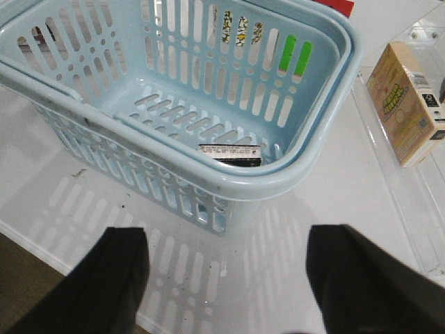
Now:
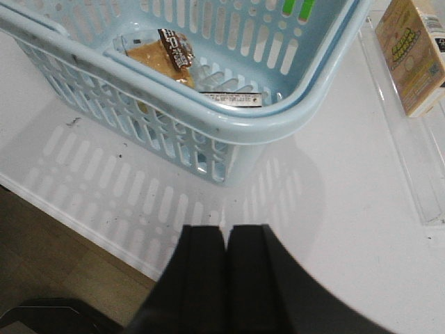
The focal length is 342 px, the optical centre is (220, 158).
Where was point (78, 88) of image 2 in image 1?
[86, 142]
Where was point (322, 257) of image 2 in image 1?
hidden
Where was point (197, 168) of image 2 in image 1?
[198, 218]
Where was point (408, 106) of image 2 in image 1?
[401, 156]
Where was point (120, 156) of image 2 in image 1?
[123, 206]
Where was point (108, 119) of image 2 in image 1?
[113, 170]
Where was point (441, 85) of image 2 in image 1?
[431, 138]
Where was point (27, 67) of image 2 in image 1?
[37, 120]
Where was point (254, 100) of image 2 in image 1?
[253, 152]
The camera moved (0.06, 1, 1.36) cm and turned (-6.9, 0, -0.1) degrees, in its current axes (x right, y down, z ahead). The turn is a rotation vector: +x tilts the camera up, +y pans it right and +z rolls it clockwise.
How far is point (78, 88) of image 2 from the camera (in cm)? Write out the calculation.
In image 1: (86, 142)
Lens distortion: small
Without the rotation = (86, 142) rotated by (6.9, 0, 0.1) degrees = (84, 100)
Parallax in y = 100 - 88 = 12 px
Pixels from centre = 100 - 158 = -58 px
Depth = (focal length × move down - pixels from centre × move ahead) / parallax = (342 × 1 - (-58) × 1.36) / 12 = (342 - (-78.88)) / 12 = 420.88 / 12 = 35.1 cm
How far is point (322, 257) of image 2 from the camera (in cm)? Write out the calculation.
In image 1: hidden, so can't triangulate
Estimated depth ≈ 36.3 cm
